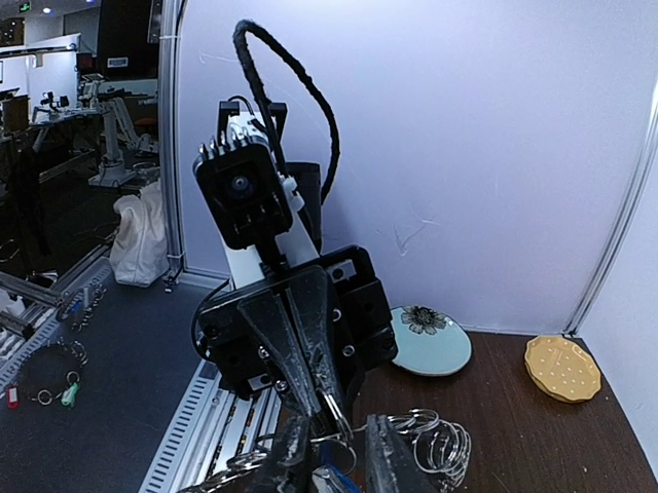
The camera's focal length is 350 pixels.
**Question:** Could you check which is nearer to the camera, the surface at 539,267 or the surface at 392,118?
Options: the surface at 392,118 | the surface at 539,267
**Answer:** the surface at 392,118

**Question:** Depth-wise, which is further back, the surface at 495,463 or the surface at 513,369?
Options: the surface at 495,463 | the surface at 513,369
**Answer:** the surface at 513,369

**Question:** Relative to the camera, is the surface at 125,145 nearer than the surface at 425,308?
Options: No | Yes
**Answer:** No

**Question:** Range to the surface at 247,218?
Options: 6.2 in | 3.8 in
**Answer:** 6.2 in

